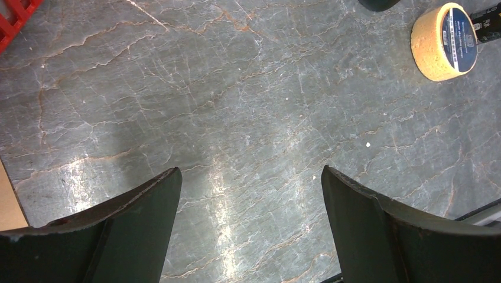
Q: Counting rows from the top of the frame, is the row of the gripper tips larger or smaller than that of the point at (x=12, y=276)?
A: smaller
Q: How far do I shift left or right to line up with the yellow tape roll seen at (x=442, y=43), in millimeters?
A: 265mm right
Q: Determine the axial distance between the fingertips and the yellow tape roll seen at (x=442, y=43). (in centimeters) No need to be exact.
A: 25cm
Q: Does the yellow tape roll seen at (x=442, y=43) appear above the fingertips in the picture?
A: yes
